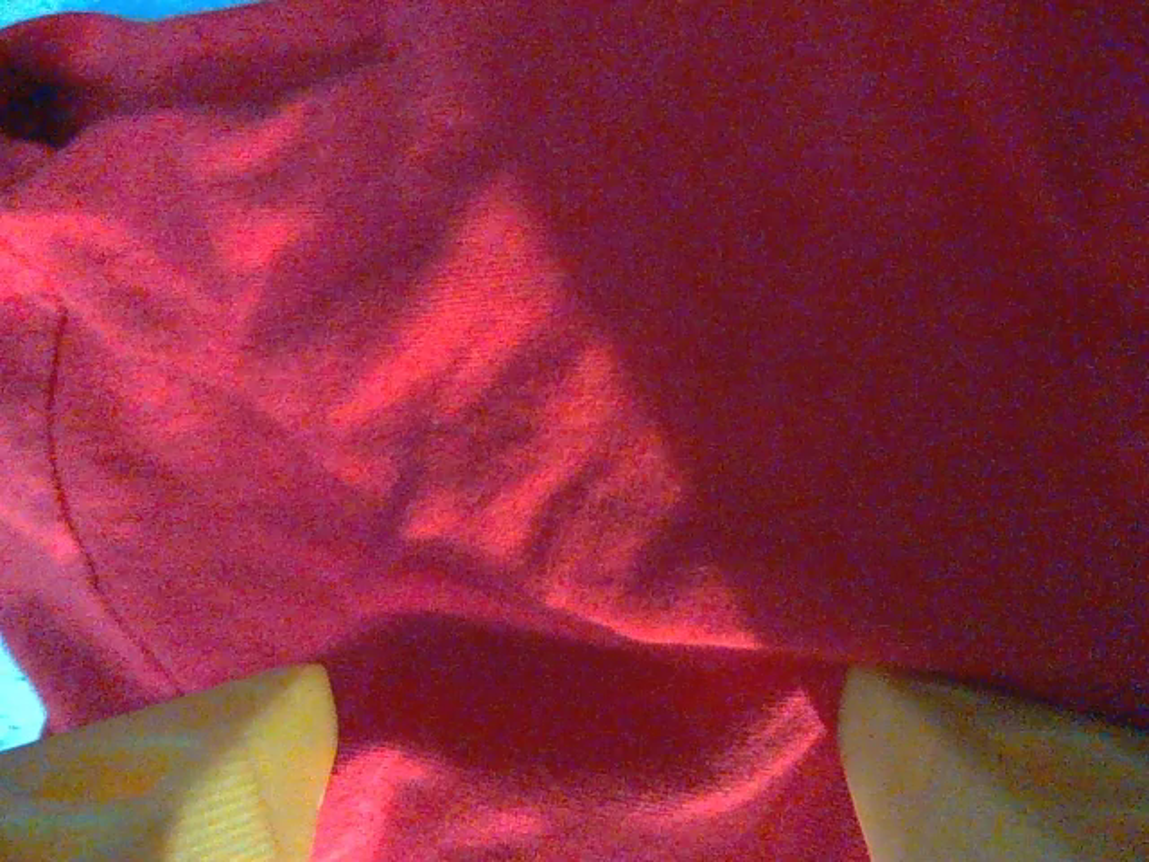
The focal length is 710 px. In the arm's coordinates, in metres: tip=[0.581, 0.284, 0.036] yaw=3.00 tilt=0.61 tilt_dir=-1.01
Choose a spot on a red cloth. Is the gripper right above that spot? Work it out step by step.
Red cloth: pixel (580, 376)
Where the gripper would land: (617, 673)
Offset right in the picture ≈ -0.003 m
Offset up in the picture ≈ 0.043 m
Picture right, in the arm's axes = (cos(yaw), sin(yaw)) = (cos(3.00), sin(3.00)) = (-0.990, 0.141)
Picture up, in the arm's axes = (-sin(yaw), cos(yaw)) = (-0.141, -0.990)
Move = offset right × picture right + offset up × picture up = -0.003 × (-0.990, 0.141) + 0.043 × (-0.141, -0.990) = (-0.003, -0.043) m
Target = tip + move = (0.581, 0.284) + (-0.003, -0.043) = (0.578, 0.241) m
Distance to move = √((-0.003)² + (-0.043)²) = 0.043 m
Lined up (within 0.02 m)? 0.043 ≥ 0.02, so no
